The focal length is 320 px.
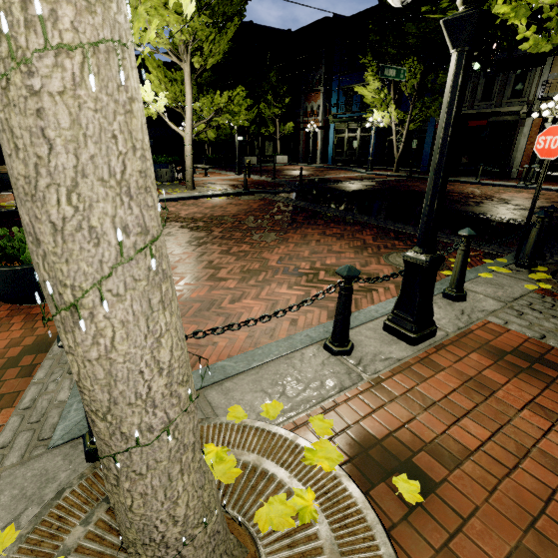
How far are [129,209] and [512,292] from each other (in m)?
4.87

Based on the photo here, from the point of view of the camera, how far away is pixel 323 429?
215cm

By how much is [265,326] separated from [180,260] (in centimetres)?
281

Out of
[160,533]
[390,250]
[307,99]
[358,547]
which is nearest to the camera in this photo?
[160,533]

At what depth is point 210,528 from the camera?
3.95 ft

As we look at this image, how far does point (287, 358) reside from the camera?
2.89m

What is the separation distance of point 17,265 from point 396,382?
4352mm

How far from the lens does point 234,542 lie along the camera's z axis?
4.76 feet

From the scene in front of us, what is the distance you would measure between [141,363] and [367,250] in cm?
598

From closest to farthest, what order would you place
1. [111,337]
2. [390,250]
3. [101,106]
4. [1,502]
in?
[101,106]
[111,337]
[1,502]
[390,250]

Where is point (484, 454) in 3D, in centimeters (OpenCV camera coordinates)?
(130, 112, 205)

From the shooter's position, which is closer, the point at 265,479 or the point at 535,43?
the point at 265,479

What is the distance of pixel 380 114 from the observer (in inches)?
829

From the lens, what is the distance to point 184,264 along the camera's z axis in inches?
220

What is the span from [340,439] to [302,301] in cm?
100

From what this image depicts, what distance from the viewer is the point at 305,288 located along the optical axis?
4641mm

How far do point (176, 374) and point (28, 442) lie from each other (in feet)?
6.23

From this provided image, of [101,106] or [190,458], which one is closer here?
[101,106]

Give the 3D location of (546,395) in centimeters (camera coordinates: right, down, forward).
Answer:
(209, 91, 253)

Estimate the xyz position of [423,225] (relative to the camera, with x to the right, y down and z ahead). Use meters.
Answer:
(1.27, -0.47, 2.85)

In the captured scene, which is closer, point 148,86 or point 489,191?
point 148,86

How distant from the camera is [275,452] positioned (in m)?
1.99

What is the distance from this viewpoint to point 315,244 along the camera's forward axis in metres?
6.75
